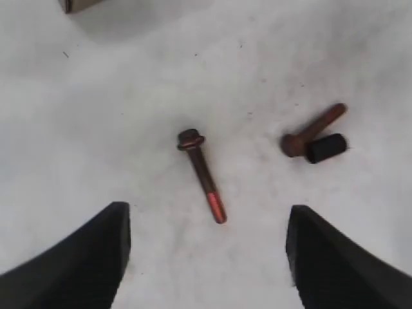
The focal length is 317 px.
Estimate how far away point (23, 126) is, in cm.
19.3
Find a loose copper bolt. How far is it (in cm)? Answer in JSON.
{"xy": [202, 174], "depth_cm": 22.9}
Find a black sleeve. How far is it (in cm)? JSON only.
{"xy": [325, 147], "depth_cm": 25.7}
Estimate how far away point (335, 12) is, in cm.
27.6
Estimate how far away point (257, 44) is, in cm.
24.9
